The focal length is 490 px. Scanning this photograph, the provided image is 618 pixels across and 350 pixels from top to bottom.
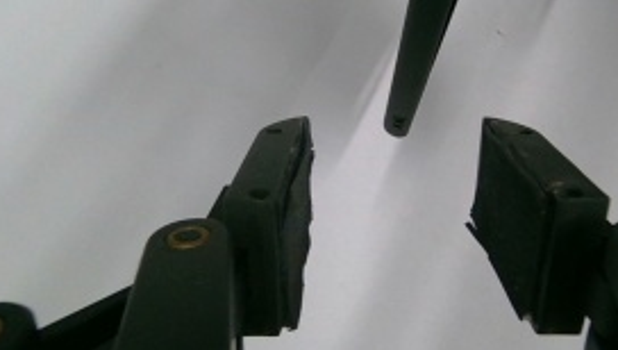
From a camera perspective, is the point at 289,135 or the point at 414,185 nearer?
the point at 289,135

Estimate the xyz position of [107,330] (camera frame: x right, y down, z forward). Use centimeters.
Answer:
(-2.8, 2.2, 7.3)

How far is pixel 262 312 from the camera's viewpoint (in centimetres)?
8.4

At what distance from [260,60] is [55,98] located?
0.09m

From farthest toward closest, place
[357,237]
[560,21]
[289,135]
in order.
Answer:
[560,21] → [357,237] → [289,135]

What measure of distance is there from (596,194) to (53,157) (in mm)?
217

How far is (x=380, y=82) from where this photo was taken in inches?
10.06

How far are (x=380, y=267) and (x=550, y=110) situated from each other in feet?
0.45

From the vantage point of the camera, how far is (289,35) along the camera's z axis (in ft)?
0.83

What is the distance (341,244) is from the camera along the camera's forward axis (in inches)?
9.34

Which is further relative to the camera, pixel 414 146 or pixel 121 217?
pixel 414 146

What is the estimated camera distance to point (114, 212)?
0.737 ft

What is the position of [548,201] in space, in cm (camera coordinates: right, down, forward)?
(4.0, 0.4, 7.8)

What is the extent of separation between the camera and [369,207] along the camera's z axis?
24.3 cm

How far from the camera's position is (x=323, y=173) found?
24.2 cm

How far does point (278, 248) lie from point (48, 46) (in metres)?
0.20

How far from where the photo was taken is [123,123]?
0.23m

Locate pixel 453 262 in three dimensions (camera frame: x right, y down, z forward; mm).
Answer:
(73, 44, 244)

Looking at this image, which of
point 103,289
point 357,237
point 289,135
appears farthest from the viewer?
point 357,237

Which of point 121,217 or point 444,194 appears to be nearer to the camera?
point 121,217

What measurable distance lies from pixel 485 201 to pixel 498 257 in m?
0.01

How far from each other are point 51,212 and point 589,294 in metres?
0.21

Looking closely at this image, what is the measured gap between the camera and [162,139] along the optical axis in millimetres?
233
